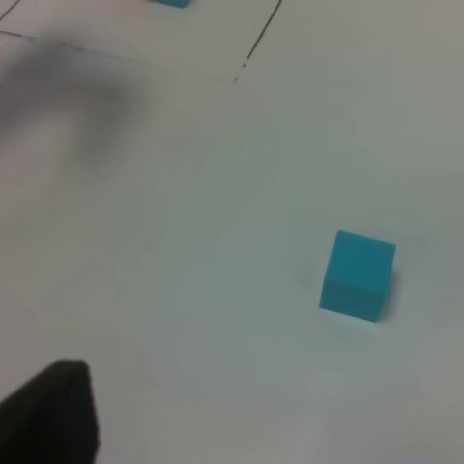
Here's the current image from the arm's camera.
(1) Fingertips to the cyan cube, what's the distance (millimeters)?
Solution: 260 millimeters
